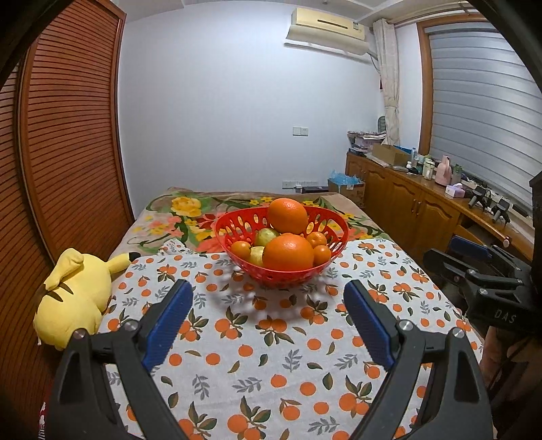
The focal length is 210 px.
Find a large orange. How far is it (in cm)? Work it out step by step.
Pixel: (287, 214)
Opposite edges: (267, 214), (307, 217)
Size in pixels = √((307 - 267)² + (217 - 214)²) = 40 px
True size ≈ 8.5 cm
Depth = focal length · true size / size in pixels = 210 · 8.5 / 40 = 44.6 cm
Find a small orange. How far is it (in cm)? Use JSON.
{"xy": [240, 248], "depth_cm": 35.9}
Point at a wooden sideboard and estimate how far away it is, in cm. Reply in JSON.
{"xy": [411, 208], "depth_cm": 135.0}
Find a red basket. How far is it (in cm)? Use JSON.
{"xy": [241, 223], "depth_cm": 46.1}
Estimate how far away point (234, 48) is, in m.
1.500
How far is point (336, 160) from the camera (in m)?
2.286
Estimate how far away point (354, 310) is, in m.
0.096
